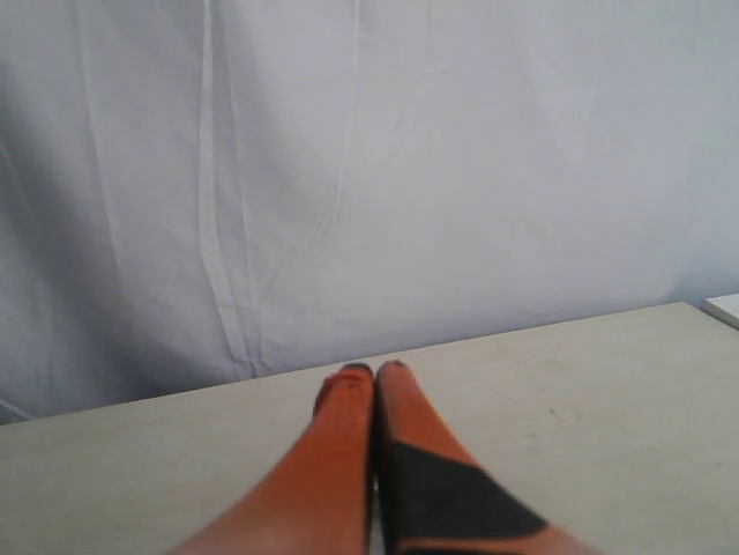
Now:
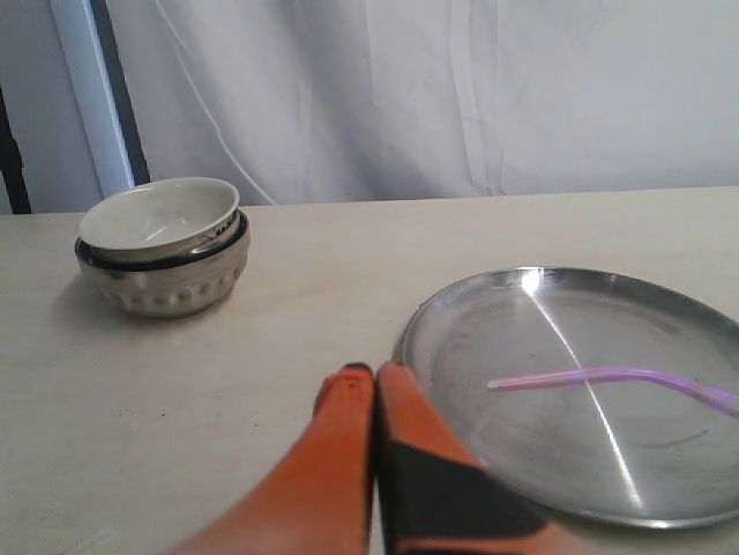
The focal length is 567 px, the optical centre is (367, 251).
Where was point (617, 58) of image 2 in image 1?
[351, 249]
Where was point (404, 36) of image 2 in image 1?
[153, 238]
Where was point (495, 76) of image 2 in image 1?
[247, 268]
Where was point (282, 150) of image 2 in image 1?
[18, 351]
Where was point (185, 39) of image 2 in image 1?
out of view
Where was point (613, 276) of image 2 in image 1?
hidden
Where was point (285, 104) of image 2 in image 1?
[20, 306]
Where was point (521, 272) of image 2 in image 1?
hidden
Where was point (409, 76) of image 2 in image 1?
[161, 272]
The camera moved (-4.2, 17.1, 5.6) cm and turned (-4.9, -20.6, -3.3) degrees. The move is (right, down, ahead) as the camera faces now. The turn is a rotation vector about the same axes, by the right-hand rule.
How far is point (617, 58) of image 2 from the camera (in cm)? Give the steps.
Match in image 1: (351, 249)
Lens distortion: small
With the camera's turn undone = (351, 249) rotated by (4.9, 20.6, 3.3) degrees = (564, 204)
Disparity in y = 204 − 58 = 146 px
Pixels from centre = 204 − 251 = -47 px
Depth = (focal length × move down − pixels from centre × move ahead) / disparity = (567 × 17.1 − (-47) × 5.6) / 146 = (9695.7 − (-263.2)) / 146 = 9958.9 / 146 = 68.2 cm
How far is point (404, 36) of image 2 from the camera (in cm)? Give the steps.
Match in image 1: (153, 238)
Lens distortion: small
With the camera's turn undone = (153, 238) rotated by (4.9, 20.6, 3.3) degrees = (368, 185)
Disparity in y = 185 − 36 = 149 px
Pixels from centre = 185 − 251 = -66 px
Depth = (focal length × move down − pixels from centre × move ahead) / disparity = (567 × 17.1 − (-66) × 5.6) / 149 = (9695.7 − (-369.6)) / 149 = 10065.3 / 149 = 67.6 cm
